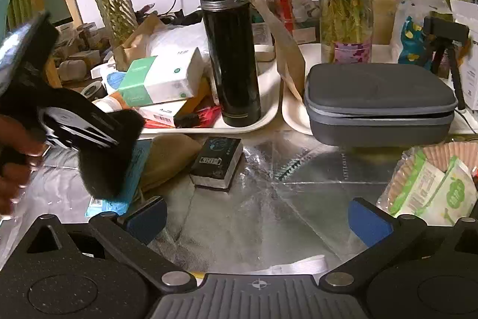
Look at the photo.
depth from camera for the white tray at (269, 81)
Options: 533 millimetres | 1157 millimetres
533 millimetres
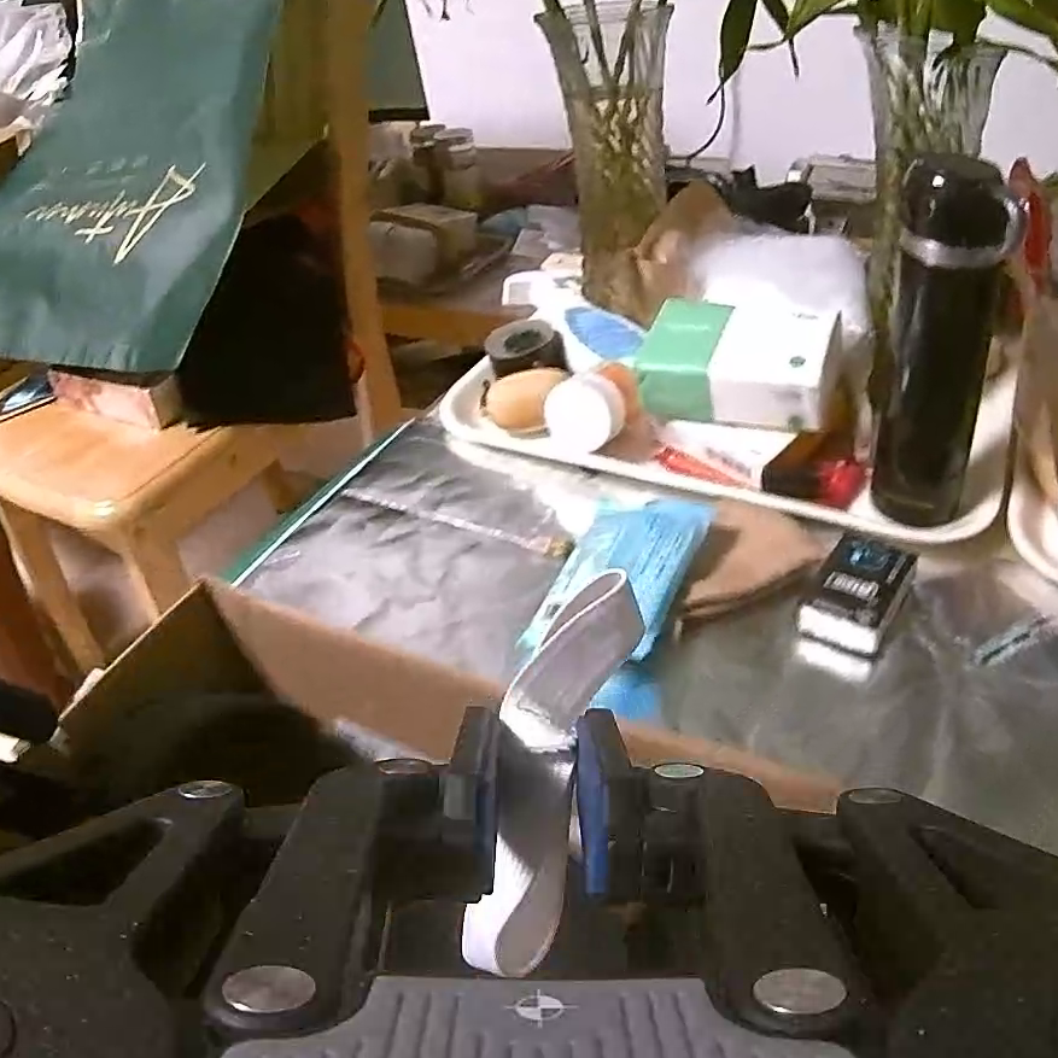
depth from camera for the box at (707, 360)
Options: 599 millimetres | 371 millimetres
599 millimetres
